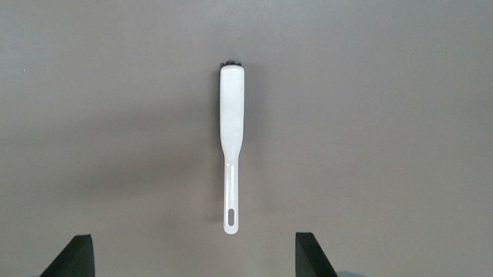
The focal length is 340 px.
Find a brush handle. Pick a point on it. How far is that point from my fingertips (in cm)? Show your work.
Where the fingertips would meet: pixel (194, 239), depth: about 16.4 cm
Brush handle: pixel (231, 165), depth: about 58.2 cm
Ahead = object depth - fingertip depth = 58.2 - 16.4 = 41.8 cm
Right of the fingertips: about 3.5 cm
Down from the fingertips: about 2.7 cm
Total distance = sqrt(ahead^2 + right^2 + down^2) = sqrt(41.8^2 + 3.5^2 + 2.7^2) = 42.0 cm
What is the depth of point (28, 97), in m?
0.605
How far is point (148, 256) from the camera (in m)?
0.670
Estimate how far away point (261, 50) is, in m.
0.585
